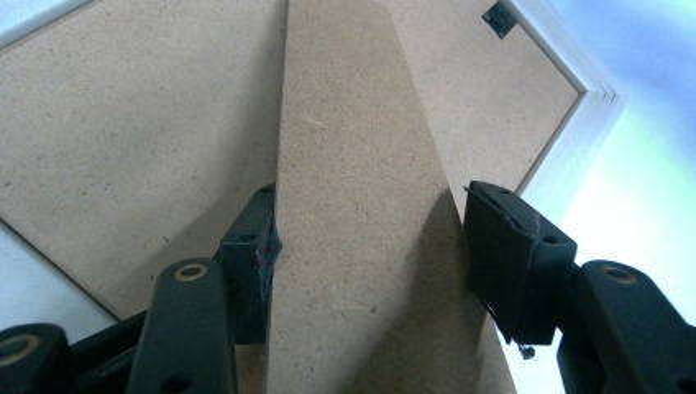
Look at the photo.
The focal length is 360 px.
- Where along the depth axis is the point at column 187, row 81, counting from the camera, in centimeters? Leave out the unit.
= 11.9
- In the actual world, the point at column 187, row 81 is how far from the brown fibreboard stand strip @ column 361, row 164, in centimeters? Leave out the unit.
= 7.1
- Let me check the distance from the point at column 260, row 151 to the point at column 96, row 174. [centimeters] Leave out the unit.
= 5.7
